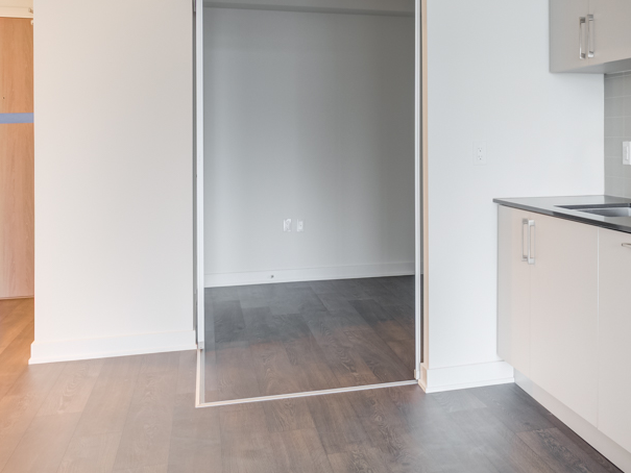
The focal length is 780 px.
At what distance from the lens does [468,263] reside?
3.78 m

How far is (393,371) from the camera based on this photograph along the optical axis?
4.17m

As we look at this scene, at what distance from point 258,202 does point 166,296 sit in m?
2.12

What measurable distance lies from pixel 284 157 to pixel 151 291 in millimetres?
2303

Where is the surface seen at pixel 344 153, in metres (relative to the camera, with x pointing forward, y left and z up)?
(6.79, -0.28, 0.73)

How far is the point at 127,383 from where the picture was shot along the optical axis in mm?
4218

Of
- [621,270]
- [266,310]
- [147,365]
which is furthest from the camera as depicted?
[266,310]

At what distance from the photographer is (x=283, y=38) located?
660cm

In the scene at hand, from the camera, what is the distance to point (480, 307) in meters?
3.82

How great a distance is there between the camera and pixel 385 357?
4.42m

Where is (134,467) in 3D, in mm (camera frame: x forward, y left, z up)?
(3172, 635, -836)

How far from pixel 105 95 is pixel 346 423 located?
237cm

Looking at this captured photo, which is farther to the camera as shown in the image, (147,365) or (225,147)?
(225,147)

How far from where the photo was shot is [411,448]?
10.3 feet

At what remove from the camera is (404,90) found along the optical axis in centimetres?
677

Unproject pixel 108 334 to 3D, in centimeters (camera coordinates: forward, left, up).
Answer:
(476, 111, -53)

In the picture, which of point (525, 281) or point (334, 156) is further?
point (334, 156)

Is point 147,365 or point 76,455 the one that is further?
point 147,365

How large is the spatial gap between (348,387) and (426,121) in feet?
4.44

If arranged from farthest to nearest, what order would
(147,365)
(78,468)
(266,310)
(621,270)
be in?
(266,310) → (147,365) → (78,468) → (621,270)

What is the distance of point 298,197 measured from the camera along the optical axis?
6.80 m

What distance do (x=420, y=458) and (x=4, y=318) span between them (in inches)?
150

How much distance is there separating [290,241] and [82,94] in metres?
2.62
